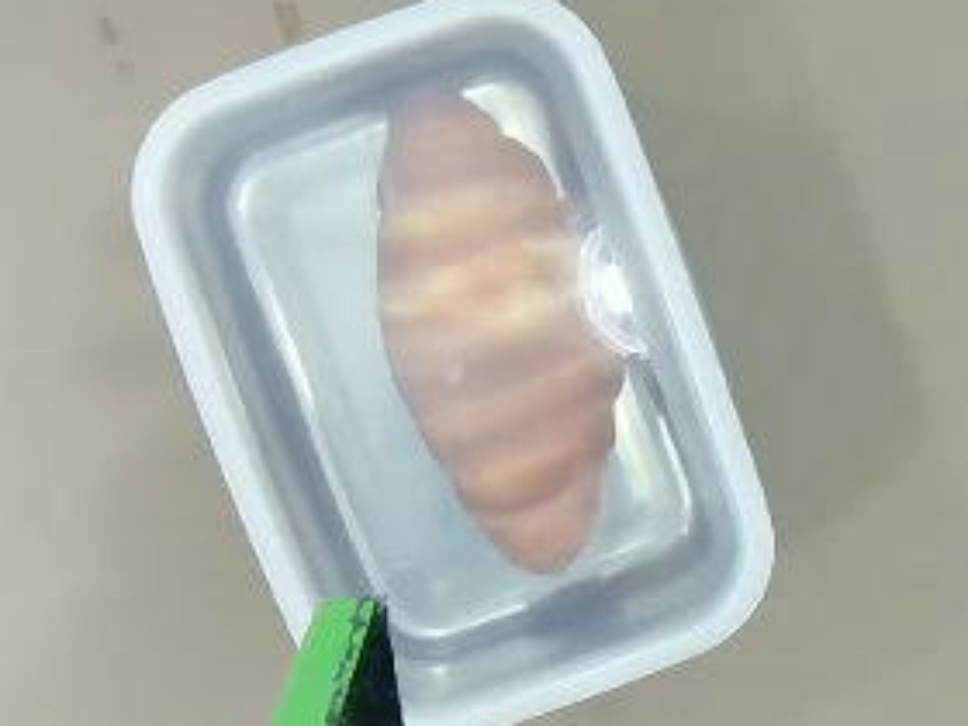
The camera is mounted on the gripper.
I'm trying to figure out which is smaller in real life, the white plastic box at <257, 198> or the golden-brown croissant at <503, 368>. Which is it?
the golden-brown croissant

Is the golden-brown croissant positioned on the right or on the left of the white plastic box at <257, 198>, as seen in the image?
right

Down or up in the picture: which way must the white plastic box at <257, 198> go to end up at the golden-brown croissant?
down

